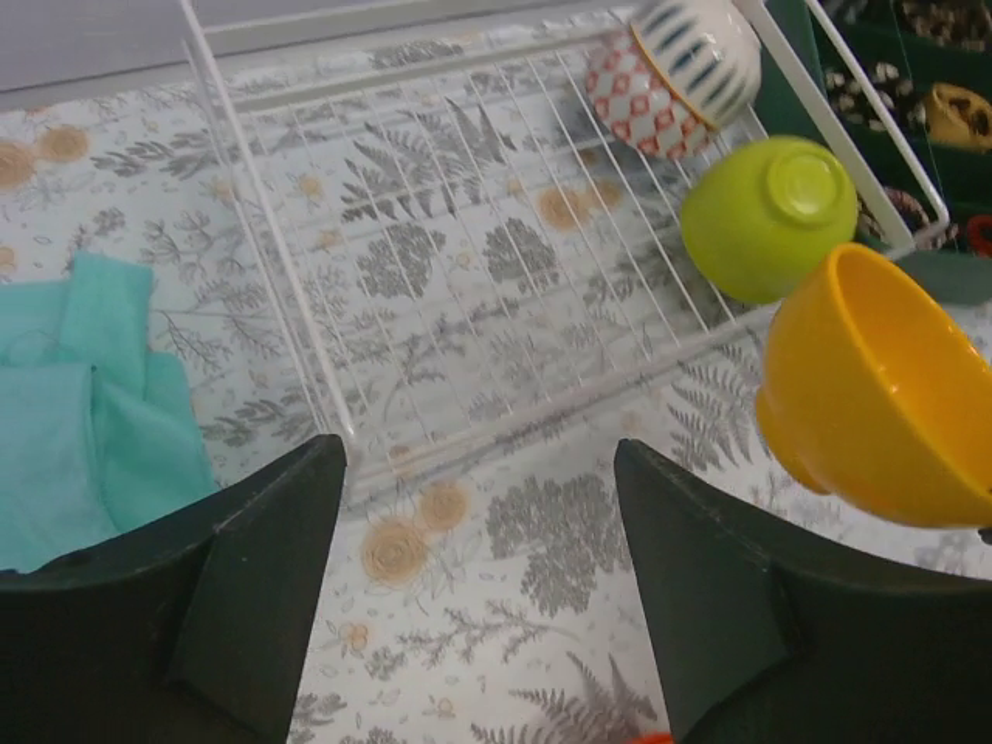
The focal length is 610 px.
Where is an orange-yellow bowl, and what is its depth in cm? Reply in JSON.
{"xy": [876, 388], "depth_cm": 18.3}
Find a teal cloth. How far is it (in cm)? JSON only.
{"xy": [143, 465], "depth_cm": 31.7}
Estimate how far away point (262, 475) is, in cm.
11.4
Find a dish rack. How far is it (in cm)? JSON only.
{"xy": [476, 270], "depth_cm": 44.6}
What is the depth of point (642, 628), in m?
0.393
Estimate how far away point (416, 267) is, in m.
0.435
